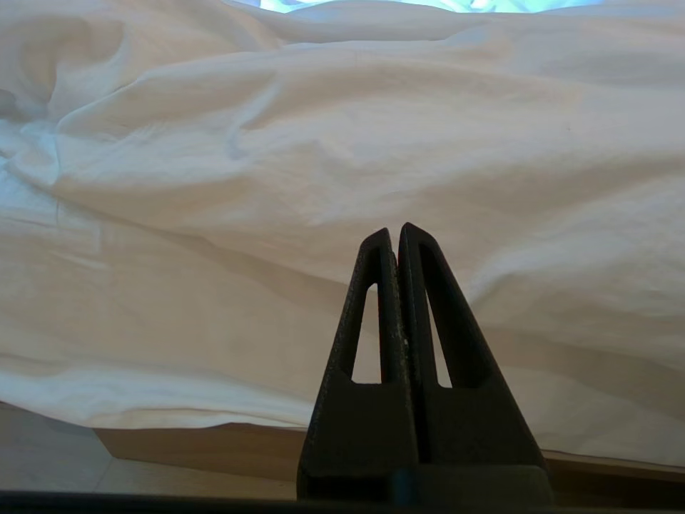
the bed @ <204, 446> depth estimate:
684 millimeters
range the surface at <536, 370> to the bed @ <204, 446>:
503 millimeters
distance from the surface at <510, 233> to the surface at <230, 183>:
198 millimeters
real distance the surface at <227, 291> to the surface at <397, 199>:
203 millimeters
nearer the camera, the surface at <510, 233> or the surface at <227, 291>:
the surface at <510, 233>
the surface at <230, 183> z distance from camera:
341 millimeters
